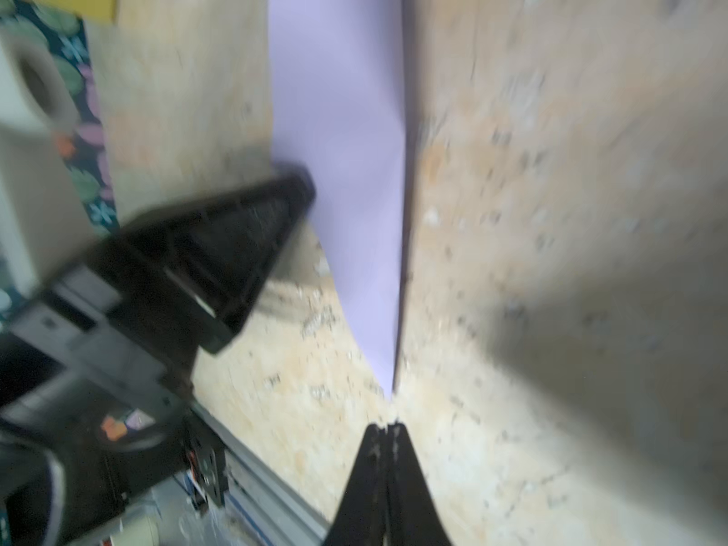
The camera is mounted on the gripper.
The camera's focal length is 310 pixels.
Depth estimate for the spot at column 563, row 283, please. Give it in inches. Number only. -> 3.7
Depth estimate for the spot at column 537, row 61, please. Give it in inches. Number only. -> 3.5
Depth estimate for the spot at column 406, row 274, please. Give it in inches. Number only. -> 5.3
Depth estimate for the spot at column 347, row 366, please. Give it in inches. Number only. -> 6.7
